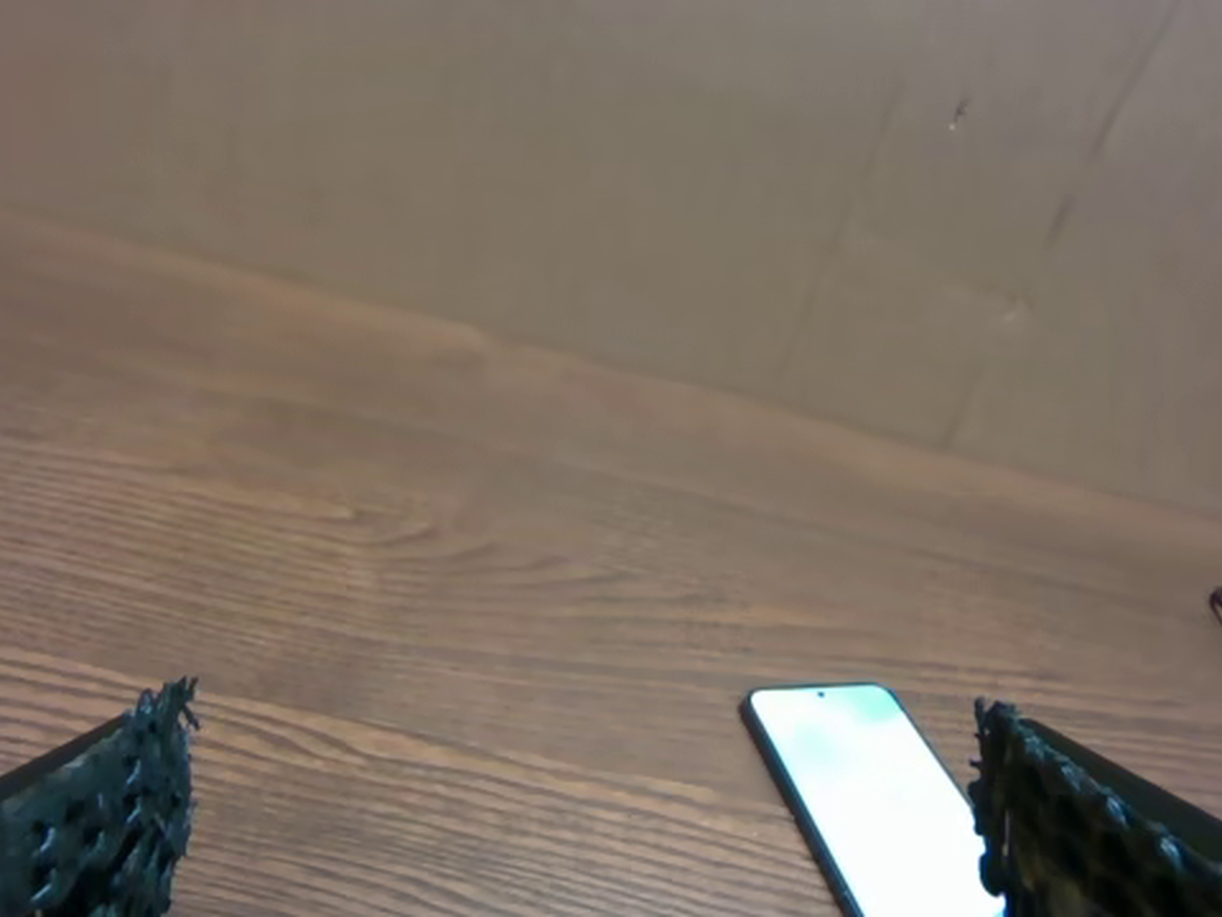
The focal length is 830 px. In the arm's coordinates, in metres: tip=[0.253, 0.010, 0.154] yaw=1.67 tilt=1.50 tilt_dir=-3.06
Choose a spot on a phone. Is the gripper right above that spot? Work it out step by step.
Phone: at (871, 790)
Going straight down, the gripper lands: below the picture
Offset right in the picture ≈ 0.156 m
Offset up in the picture ≈ 0.146 m
Picture right, in the arm's axes = (cos(yaw), sin(yaw)) = (cos(1.67), sin(1.67)) = (-0.099, 0.995)
Picture up, in the arm's axes = (-sin(yaw), cos(yaw)) = (-0.995, -0.099)
Move = offset right × picture right + offset up × picture up = 0.156 × (-0.099, 0.995) + 0.146 × (-0.995, -0.099) = (-0.161, 0.141) m
Goal = tip + move = (0.253, 0.010) + (-0.161, 0.141) = (0.092, 0.151) m
Distance to move = √((-0.161)² + 0.141²) = 0.214 m
Lined up (within 0.02 m)? 0.214 ≥ 0.02, so no
